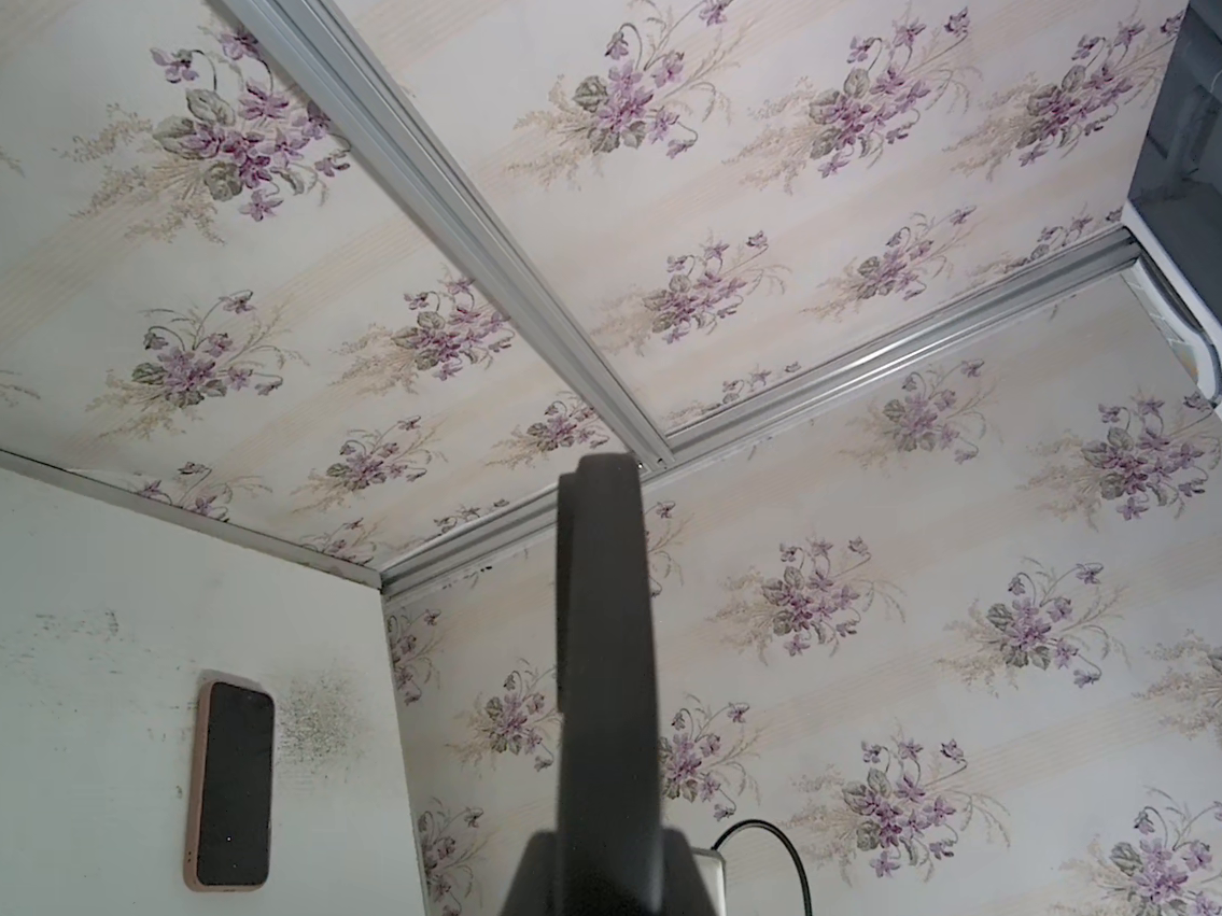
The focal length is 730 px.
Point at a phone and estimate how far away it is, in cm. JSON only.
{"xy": [238, 712], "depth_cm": 62.2}
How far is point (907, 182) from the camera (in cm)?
66.2
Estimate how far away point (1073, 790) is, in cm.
69.1
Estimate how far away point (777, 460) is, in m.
0.88
